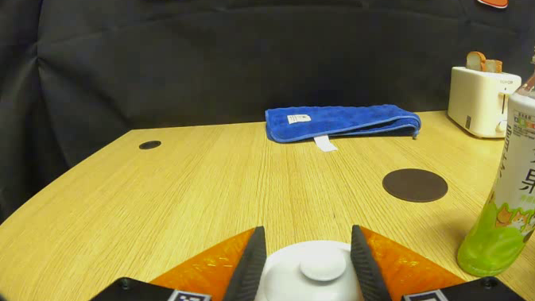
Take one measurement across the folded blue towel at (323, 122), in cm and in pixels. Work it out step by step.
Actual span ~ 35.9 cm
Opposite edges: (265, 126), (418, 118)
Span in pixels = sqrt((418 - 265)**2 + (126 - 118)**2) = 153 px
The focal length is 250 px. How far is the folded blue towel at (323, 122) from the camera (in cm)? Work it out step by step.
Distance = focal length * actual span / span in pixels = 250 * 35.9 / 153 = 58.7 cm
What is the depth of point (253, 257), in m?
0.110
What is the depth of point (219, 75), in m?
0.611
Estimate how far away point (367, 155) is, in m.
0.470
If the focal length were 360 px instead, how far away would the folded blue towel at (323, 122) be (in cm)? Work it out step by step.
Distance = focal length * actual span / span in pixels = 360 * 35.9 / 153 = 84.5 cm
